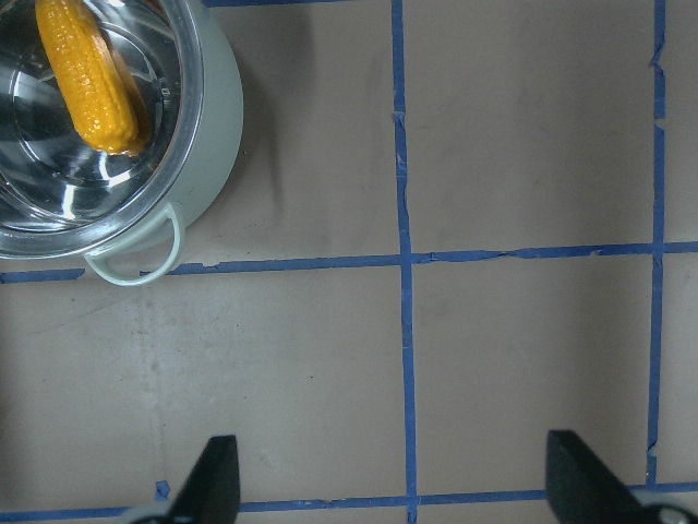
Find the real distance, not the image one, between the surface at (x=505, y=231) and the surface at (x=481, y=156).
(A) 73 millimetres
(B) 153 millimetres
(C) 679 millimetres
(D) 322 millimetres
A

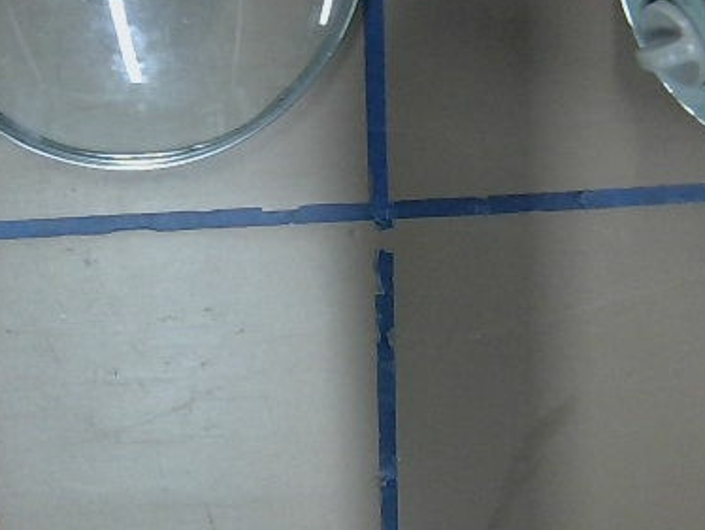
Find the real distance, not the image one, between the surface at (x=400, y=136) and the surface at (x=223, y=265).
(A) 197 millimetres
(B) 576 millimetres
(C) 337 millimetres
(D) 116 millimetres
D

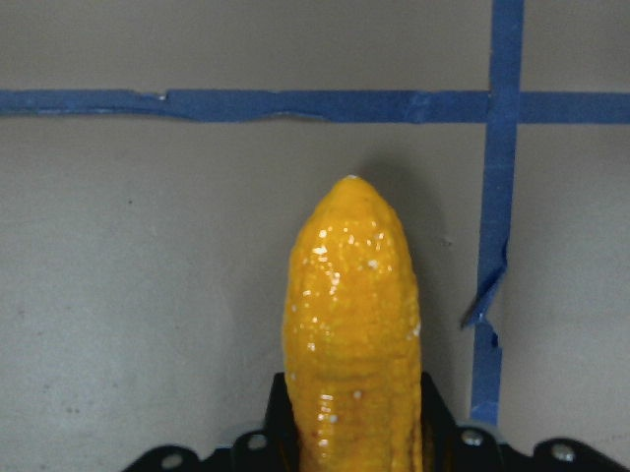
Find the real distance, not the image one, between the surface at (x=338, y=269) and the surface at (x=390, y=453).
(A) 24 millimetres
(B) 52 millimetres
B

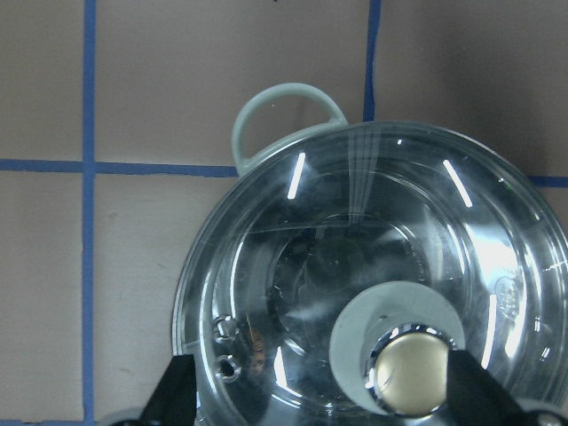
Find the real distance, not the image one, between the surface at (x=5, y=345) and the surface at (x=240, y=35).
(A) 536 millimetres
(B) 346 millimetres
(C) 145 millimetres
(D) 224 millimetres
B

